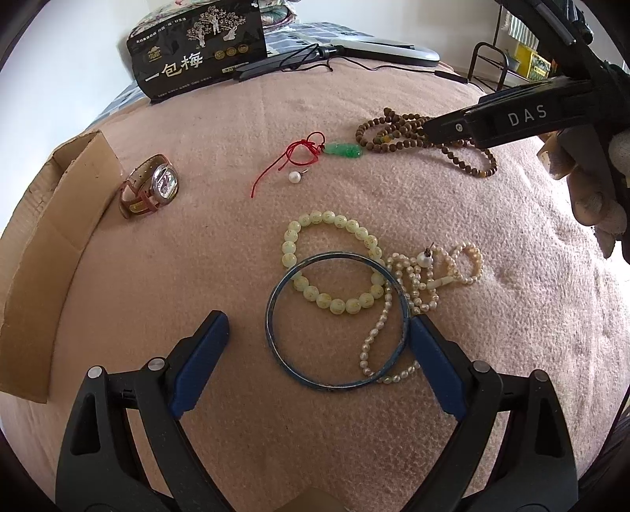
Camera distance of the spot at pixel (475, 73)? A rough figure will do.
Close to 131 centimeters.

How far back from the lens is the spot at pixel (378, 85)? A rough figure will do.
Its depth is about 27 centimeters.

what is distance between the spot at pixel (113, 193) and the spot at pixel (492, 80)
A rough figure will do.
approx 254 centimeters

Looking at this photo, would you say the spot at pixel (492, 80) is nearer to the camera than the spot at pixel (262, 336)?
no

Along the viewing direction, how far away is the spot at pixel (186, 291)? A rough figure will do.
I'd estimate 12 centimeters.

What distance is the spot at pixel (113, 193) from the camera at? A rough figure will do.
That's 17 centimeters.

